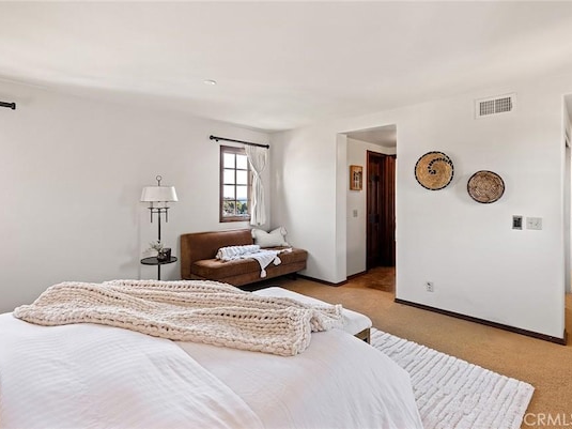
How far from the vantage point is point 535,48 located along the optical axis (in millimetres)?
2371

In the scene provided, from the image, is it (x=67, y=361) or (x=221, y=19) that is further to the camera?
(x=221, y=19)

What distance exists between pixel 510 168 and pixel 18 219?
4.93m

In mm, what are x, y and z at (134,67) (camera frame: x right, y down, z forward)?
(-1312, -1273, 2917)

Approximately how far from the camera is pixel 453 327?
323 centimetres

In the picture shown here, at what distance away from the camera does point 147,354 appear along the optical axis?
128cm

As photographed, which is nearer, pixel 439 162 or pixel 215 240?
pixel 439 162

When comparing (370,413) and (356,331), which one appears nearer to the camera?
(370,413)

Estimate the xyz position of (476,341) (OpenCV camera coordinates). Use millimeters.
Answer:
(1737, 1159, 2886)

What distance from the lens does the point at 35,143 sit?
349cm

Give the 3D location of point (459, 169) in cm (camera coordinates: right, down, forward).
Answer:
(191, -49, 350)

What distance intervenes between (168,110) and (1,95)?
160cm

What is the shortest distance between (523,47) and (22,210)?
15.4 ft

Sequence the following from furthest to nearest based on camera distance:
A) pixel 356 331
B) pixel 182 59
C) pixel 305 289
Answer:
pixel 305 289 > pixel 182 59 > pixel 356 331

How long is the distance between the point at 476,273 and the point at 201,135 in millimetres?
3943

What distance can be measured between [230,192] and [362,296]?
2567mm

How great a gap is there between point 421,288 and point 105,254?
149 inches

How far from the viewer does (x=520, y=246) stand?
310cm

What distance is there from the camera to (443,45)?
92.3 inches

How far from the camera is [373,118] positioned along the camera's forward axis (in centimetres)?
429

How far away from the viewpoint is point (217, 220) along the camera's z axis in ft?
16.5

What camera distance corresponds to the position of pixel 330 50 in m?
2.49

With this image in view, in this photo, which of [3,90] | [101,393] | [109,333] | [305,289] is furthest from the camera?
[305,289]
